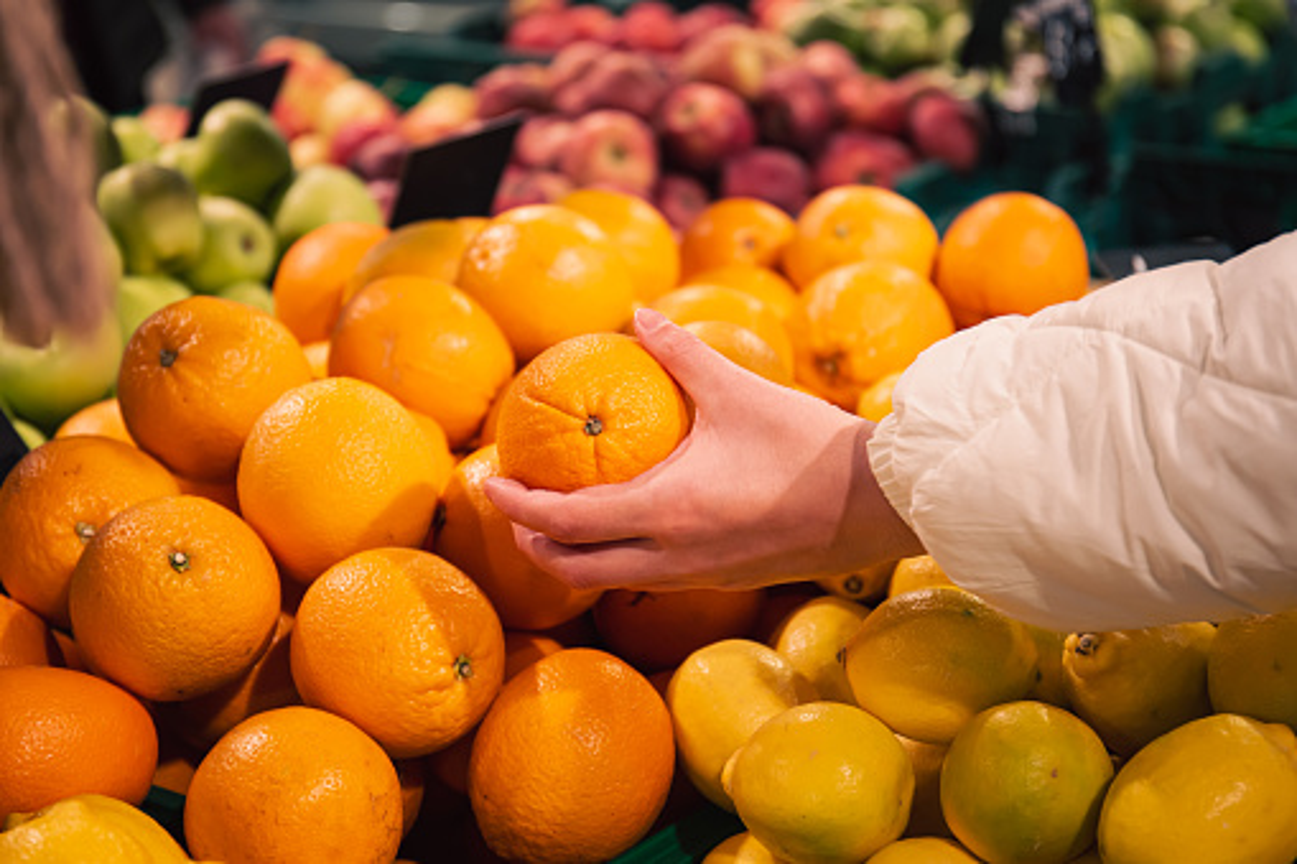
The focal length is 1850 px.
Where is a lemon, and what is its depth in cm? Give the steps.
Location: (938, 661)
Endpoints: (847, 671), (1035, 651)
Size in the image = sqrt((1035 - 847)^2 + (671 - 651)^2) = 189 px
Actual size ≈ 7.6 cm
Distance from the camera = focal length * actual size / size in the image = 1850 * 7.6 / 189 = 74.4 cm
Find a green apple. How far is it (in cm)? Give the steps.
Location: (322, 202)
Endpoints: (271, 215), (368, 189)
Size in the image = sqrt((368 - 271)^2 + (215 - 189)^2) = 100 px
Actual size ≈ 6.5 cm
Distance from the camera = focal length * actual size / size in the image = 1850 * 6.5 / 100 = 120.2 cm
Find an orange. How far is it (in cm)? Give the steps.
Location: (398, 648)
Endpoints: (307, 595), (490, 702)
Size in the image = sqrt((490 - 307)^2 + (702 - 595)^2) = 212 px
Actual size ≈ 8.5 cm
Distance from the camera = focal length * actual size / size in the image = 1850 * 8.5 / 212 = 74.2 cm
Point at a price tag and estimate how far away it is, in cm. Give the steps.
Location: (454, 174)
Endpoints: (388, 223), (521, 123)
Size in the image = sqrt((521 - 388)^2 + (223 - 123)^2) = 166 px
Actual size ≈ 9.9 cm
Distance from the camera = focal length * actual size / size in the image = 1850 * 9.9 / 166 = 110.3 cm
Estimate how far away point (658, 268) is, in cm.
101.3
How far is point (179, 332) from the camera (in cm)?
81.5
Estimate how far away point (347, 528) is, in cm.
77.2
